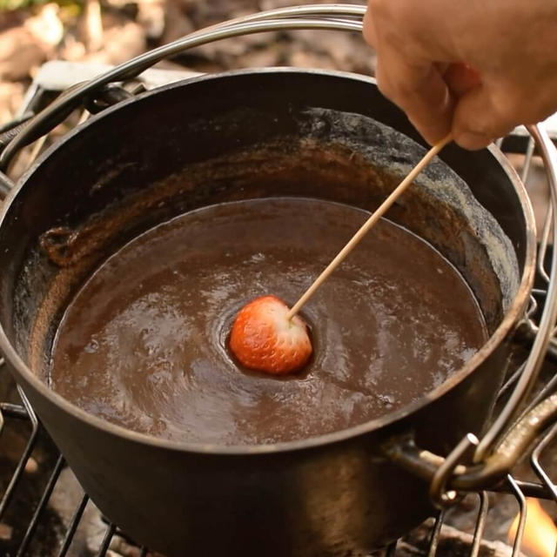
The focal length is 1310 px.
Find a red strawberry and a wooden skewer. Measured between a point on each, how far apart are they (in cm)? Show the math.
Red strawberry: pixel (270, 338), depth ≈ 54.7 cm
Wooden skewer: pixel (370, 224), depth ≈ 53.3 cm
Gap across the image ≈ 6.2 cm
Depth gap = 54.7 − 53.3 = 1.4 cm
Total distance = √(gap across the image² + depth gap²) = √(6.2² + 1.4²) = 6.4 cm
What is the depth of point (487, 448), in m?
0.44
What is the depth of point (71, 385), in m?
0.57
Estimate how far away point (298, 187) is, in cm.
65.1
